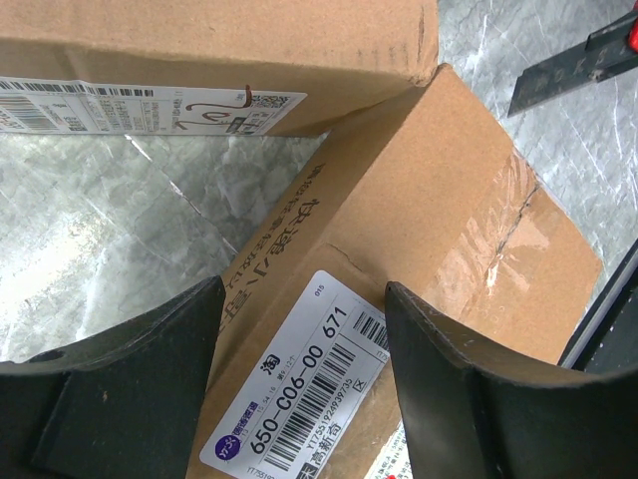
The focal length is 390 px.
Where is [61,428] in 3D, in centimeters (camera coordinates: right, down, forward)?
(-3.9, 2.8, 5.9)

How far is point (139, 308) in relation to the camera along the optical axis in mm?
204

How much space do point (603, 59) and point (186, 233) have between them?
0.658 ft

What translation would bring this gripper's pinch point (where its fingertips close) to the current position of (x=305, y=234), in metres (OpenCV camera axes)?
(0.001, -0.021, 0.004)

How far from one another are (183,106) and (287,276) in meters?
0.081

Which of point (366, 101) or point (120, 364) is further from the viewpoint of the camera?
point (366, 101)

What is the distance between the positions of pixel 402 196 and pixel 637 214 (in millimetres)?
361

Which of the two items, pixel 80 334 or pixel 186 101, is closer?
pixel 186 101

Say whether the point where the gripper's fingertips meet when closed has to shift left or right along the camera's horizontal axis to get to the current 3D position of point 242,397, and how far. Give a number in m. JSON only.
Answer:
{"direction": "left", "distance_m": 0.019}

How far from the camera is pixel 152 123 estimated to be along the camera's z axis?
176 mm

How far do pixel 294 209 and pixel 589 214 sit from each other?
0.304m

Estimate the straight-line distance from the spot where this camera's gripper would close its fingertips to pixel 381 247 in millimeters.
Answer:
34

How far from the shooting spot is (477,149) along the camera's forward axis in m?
0.168

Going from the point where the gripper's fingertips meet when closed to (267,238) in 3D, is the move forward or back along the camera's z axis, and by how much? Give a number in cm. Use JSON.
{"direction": "forward", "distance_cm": 4.4}

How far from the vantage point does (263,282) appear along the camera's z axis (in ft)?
0.511

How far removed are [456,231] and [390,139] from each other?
4.8cm

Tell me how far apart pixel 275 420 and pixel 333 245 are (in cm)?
6.5

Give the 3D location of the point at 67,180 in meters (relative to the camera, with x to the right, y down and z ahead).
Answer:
(-0.122, -0.030, 0.188)

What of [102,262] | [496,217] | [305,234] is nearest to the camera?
[305,234]

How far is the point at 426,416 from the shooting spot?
91mm

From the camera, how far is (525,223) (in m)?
0.182

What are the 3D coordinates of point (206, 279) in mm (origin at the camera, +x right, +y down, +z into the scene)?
(-39, 13, 138)

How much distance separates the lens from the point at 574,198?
340 mm

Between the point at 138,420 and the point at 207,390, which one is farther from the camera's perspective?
the point at 207,390

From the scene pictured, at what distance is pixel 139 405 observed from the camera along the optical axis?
8.3 centimetres

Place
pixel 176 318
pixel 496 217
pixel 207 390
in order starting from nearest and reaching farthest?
pixel 176 318 < pixel 207 390 < pixel 496 217

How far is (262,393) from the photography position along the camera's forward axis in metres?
0.133
